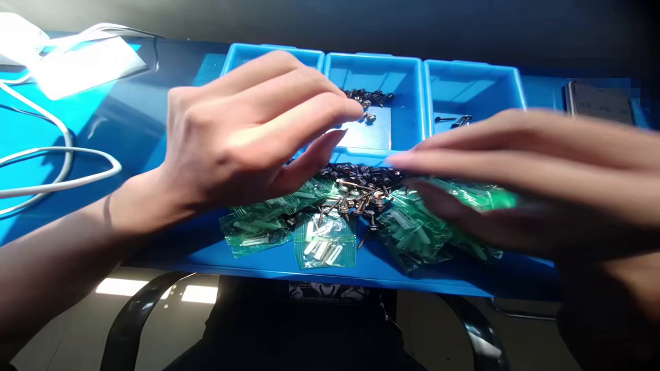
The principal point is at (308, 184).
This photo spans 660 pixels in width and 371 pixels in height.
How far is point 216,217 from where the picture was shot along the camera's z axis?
0.156m

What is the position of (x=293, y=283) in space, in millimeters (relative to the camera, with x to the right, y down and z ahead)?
(-24, 209, 259)

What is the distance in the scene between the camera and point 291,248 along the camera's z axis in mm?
160

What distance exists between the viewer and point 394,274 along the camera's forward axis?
15.7 centimetres

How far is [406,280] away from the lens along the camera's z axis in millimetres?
157

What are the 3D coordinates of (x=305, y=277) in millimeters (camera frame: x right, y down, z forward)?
(-3, 120, 157)

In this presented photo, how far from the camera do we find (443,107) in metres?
0.223

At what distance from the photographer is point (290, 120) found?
6.5cm

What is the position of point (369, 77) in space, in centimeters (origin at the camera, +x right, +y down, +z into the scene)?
(7.1, -16.3, 18.9)

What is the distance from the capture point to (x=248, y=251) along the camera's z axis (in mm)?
158

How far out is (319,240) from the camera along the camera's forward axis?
16.0 cm

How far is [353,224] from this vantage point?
16.9 centimetres
